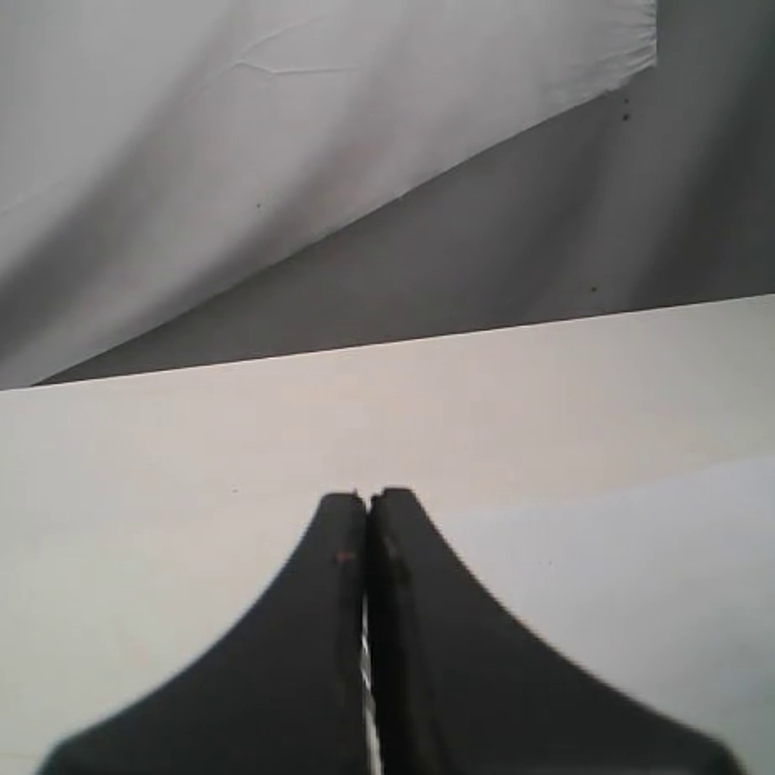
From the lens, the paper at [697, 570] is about 44 cm away.
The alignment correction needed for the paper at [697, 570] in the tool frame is 18 cm to the right and 19 cm down.
